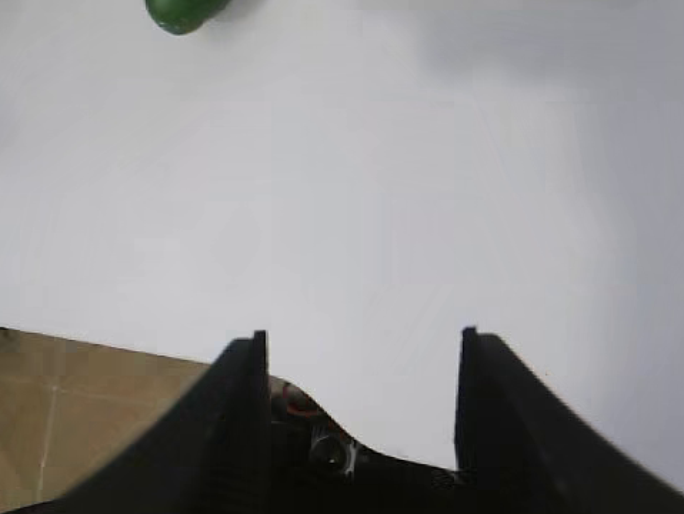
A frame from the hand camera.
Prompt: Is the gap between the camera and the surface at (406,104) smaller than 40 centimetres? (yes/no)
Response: yes

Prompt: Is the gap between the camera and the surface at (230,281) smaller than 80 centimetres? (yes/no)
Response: yes

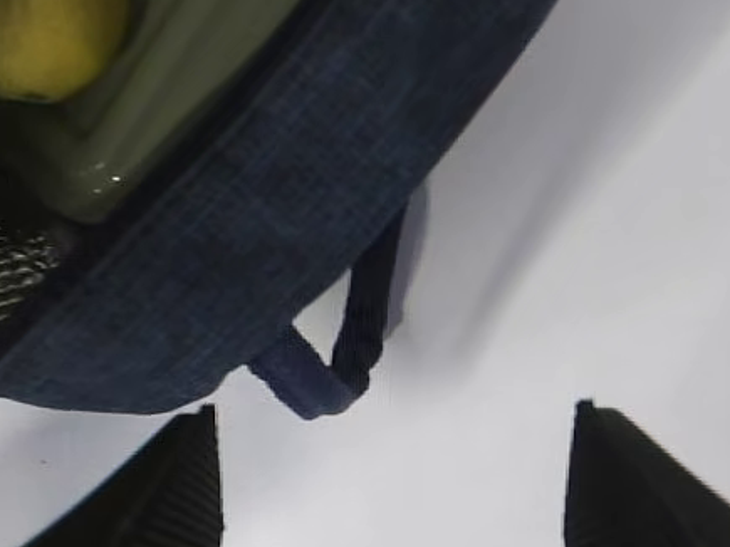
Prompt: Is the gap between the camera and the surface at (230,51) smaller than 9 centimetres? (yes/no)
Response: no

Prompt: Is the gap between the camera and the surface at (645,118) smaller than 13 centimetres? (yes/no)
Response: no

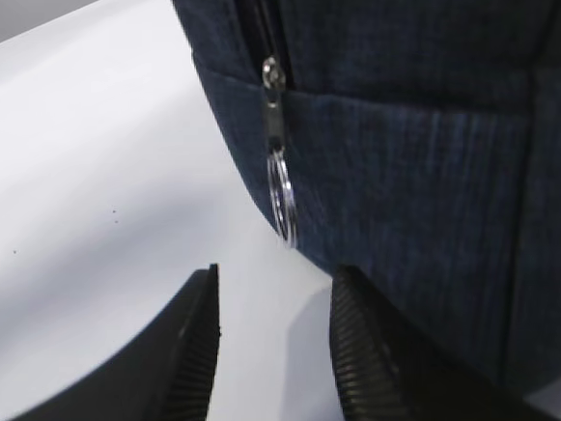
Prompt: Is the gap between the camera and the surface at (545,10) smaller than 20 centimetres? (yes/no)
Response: yes

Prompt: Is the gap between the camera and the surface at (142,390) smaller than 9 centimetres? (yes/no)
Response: yes

